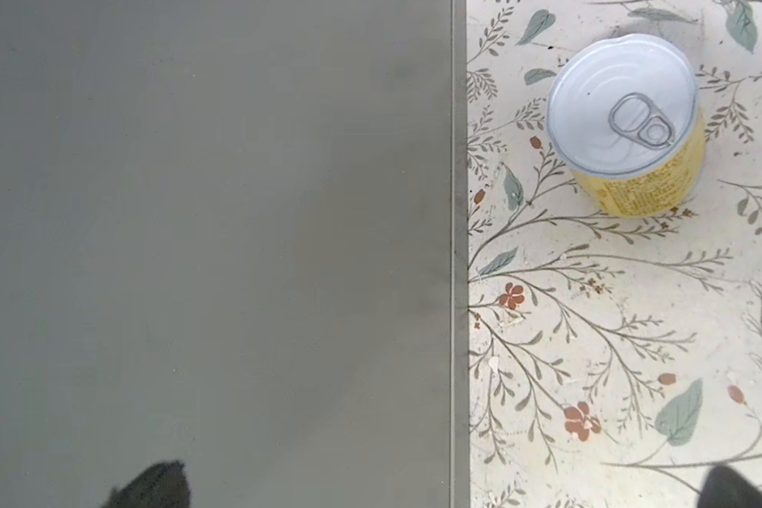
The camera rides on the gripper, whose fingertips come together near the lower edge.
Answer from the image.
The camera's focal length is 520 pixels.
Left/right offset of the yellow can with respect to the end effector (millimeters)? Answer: Right by 93 millimetres
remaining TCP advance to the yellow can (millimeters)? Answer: ~191 millimetres
